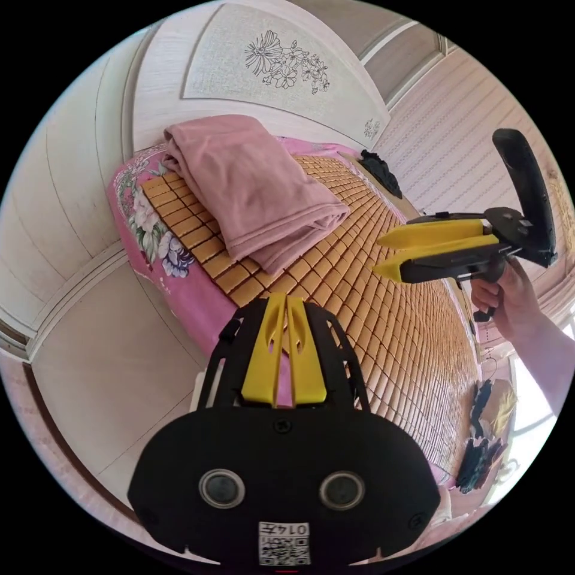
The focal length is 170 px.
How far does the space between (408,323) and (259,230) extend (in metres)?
0.403

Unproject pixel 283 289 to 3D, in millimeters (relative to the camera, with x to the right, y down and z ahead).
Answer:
(-10, -5, 239)

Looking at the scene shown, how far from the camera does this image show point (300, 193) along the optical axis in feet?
0.866

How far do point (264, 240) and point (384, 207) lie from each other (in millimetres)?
800

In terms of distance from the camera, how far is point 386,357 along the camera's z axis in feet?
0.918

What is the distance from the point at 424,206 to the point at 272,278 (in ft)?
7.397

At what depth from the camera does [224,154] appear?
0.235m

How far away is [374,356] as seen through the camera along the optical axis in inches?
10.47

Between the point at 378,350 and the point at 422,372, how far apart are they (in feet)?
0.647

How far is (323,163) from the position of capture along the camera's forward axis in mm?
580

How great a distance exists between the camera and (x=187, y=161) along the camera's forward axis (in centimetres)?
21.4

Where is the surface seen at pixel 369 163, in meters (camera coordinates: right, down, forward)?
(0.666, -1.085, 1.071)

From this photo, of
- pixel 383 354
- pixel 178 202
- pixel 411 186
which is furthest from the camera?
pixel 411 186

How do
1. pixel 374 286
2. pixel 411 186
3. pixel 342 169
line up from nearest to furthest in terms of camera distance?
pixel 374 286, pixel 342 169, pixel 411 186

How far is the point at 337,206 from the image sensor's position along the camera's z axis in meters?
0.303

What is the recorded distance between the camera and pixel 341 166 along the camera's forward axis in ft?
2.297

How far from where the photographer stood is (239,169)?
0.762ft

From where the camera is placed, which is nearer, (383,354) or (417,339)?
(383,354)

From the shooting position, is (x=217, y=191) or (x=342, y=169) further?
(x=342, y=169)

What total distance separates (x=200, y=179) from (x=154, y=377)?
0.713 m

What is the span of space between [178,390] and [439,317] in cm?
109.8

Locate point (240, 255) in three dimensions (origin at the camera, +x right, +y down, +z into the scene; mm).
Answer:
(-66, -51, 218)
